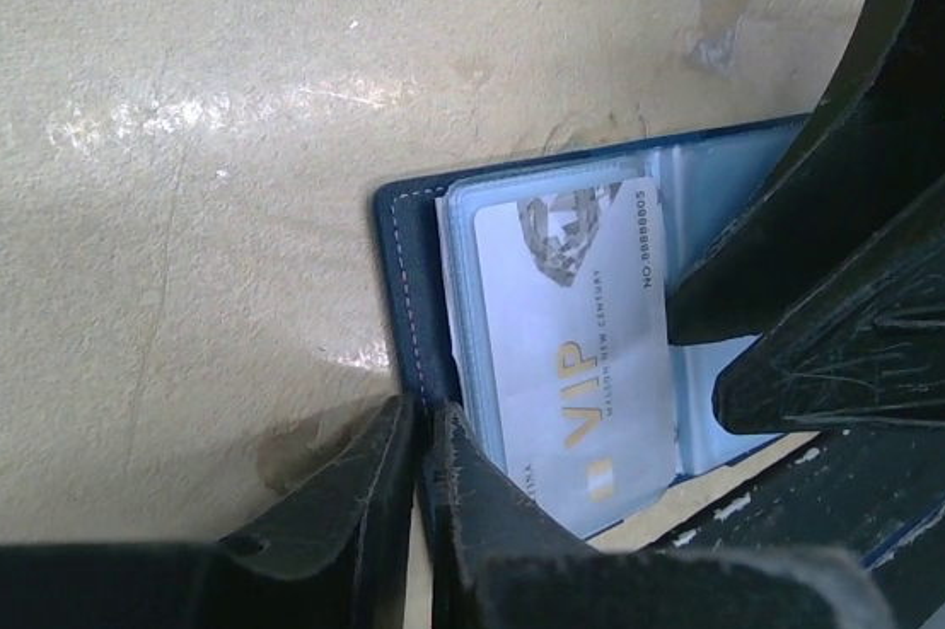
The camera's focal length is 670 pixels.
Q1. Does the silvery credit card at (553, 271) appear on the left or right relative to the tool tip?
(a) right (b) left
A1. a

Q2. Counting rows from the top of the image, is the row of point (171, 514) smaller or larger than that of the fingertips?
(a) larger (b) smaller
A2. a

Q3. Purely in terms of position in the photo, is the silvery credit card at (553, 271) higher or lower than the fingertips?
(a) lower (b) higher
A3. b

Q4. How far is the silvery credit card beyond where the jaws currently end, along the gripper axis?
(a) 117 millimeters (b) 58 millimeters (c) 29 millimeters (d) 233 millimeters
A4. c

